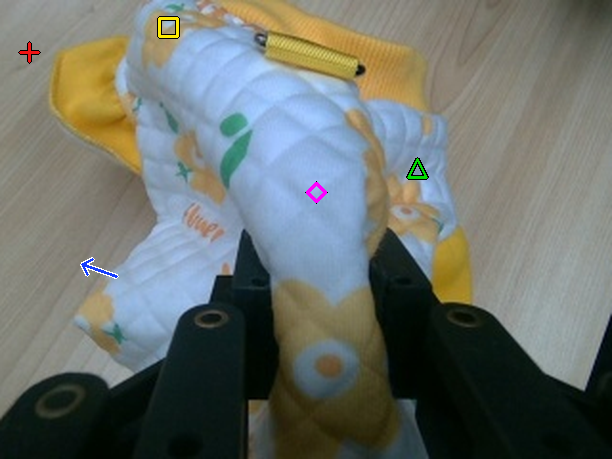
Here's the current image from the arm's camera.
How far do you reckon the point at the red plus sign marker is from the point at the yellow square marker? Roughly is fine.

20 centimetres.

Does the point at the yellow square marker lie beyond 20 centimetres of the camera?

No.

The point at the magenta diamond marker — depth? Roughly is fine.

8 centimetres.

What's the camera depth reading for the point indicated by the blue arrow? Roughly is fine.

21 centimetres.

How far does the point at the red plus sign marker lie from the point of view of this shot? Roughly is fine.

23 centimetres.

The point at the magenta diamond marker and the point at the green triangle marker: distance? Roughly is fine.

8 centimetres.

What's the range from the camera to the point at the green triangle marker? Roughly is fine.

15 centimetres.

